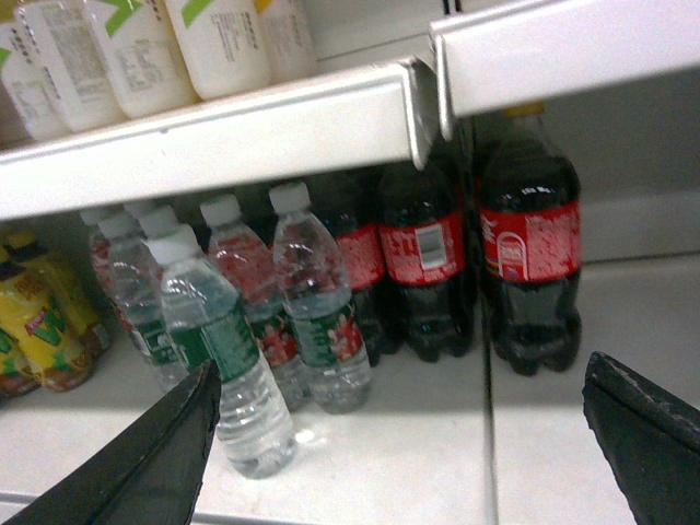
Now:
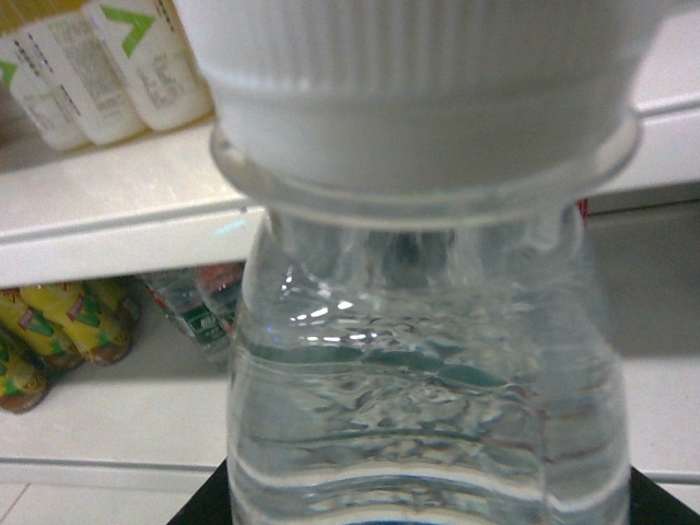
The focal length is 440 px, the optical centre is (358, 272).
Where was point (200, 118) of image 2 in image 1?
[176, 107]
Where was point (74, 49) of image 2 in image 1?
[63, 32]
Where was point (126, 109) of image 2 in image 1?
[106, 97]
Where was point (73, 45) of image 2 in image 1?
[62, 28]
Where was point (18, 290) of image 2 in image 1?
out of view
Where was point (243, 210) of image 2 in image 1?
[164, 131]
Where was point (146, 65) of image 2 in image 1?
[126, 46]
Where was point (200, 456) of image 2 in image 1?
hidden
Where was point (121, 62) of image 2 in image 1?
[104, 45]
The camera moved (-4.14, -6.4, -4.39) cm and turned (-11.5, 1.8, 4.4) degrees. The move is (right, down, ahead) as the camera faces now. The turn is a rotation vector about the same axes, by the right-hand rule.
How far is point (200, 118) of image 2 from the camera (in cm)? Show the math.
In image 1: (176, 107)
Lens distortion: small
Without the rotation = (176, 107) rotated by (11.5, -1.8, -4.4) degrees = (123, 11)
Parallax in y = 11 - 118 = -107 px
Pixels from centre = 11 - 272 = -261 px
Depth = (focal length * move down - pixels from centre * move ahead) / parallax = (440 * (-6.4) - (-261) * (-4.39)) / (-107) = (-2816 - 1145.79) / (-107) = -3961.79 / (-107) = 37.0 cm
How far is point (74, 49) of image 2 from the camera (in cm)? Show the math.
In image 1: (63, 32)
Lens distortion: small
Without the rotation = (63, 32) rotated by (11.5, -1.8, -4.4) degrees = (-27, -77)
Parallax in y = -77 - 49 = -126 px
Pixels from centre = -77 - 272 = -349 px
Depth = (focal length * move down - pixels from centre * move ahead) / parallax = (440 * (-6.4) - (-349) * (-4.39)) / (-126) = (-2816 - 1532.11) / (-126) = -4348.11 / (-126) = 34.5 cm
